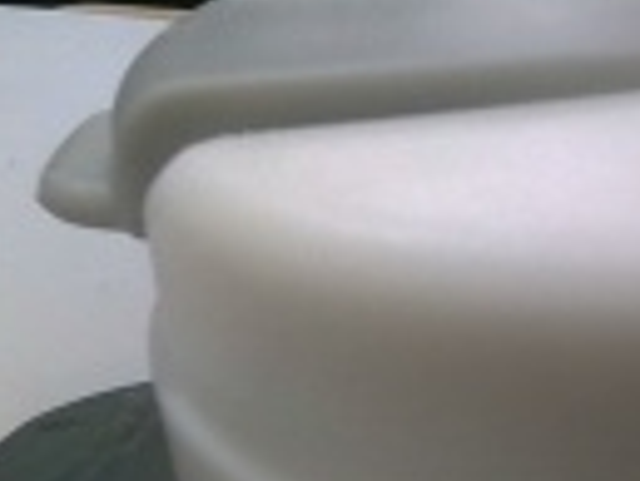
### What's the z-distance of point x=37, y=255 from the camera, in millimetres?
363

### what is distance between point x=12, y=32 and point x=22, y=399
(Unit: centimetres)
40.9

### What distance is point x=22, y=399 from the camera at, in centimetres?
28.2

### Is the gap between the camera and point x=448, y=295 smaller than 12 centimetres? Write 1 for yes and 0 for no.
1

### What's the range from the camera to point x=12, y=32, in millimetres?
653

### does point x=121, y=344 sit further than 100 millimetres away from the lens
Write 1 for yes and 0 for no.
1

